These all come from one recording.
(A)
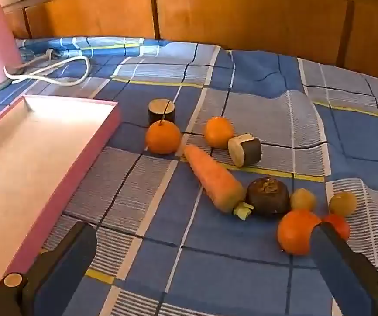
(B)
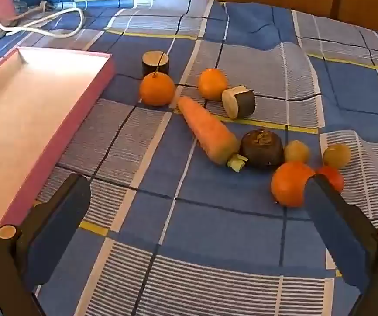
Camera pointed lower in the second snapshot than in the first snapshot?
Yes

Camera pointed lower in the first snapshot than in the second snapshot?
No

